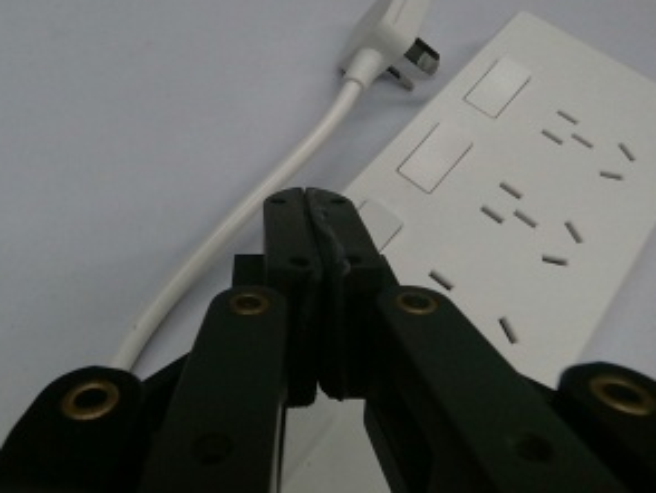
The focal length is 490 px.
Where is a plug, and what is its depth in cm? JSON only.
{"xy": [382, 43], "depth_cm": 18.8}
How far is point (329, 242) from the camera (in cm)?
8.7
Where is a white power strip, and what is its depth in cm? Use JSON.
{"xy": [514, 192], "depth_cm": 16.4}
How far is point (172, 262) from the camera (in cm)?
17.4
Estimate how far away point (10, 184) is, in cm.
18.4
